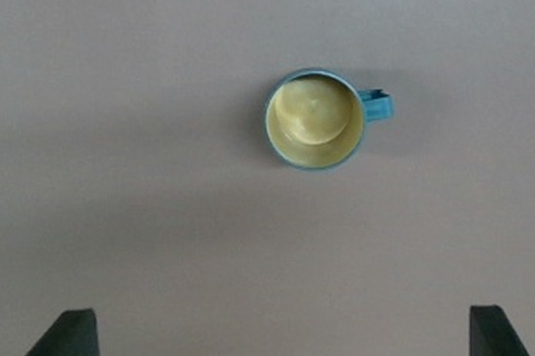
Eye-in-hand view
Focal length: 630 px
Question: Which side of the image is free of the handle, left or right?
[1] right
[2] left
Answer: [2] left

Question: If one arm comes in from the left edge of the photo and another from the right, which arm is nearer to the handle, left or right?
[1] left
[2] right
Answer: [2] right

